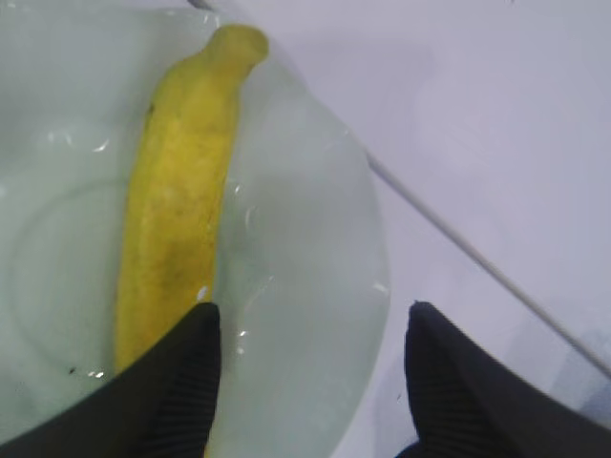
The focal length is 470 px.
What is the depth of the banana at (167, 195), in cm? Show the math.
Actual size: about 3.7 cm
Edge pixels: (128, 186), (220, 207)
Size in pixels = sqrt((220 - 128)^2 + (207 - 186)^2) = 94 px
Distance = focal length * actual size / size in pixels = 470 * 3.7 / 94 = 18.5 cm
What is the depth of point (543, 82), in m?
0.357
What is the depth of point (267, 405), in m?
0.235
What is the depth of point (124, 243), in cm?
19.4
